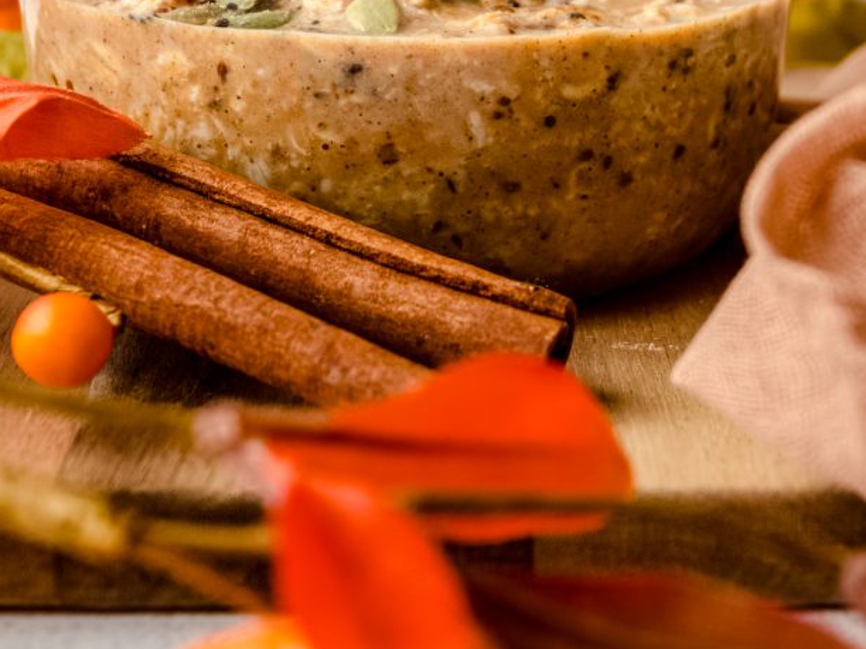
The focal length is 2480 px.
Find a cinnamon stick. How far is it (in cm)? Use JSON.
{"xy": [287, 262], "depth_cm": 40.9}
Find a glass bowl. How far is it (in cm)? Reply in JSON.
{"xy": [428, 17], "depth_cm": 42.9}
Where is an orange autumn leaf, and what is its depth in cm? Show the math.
Pixel: (478, 446)
Edge pixels: (269, 440), (623, 454)
Size in pixels = sqrt((623 - 269)^2 + (454 - 440)^2) = 354 px
Actual size ≈ 4.7 cm
Depth = focal length * actual size / size in pixels = 2480 * 4.7 / 354 = 32.9 cm
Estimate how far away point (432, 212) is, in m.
0.43
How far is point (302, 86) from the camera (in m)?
0.42
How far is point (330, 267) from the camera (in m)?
0.41
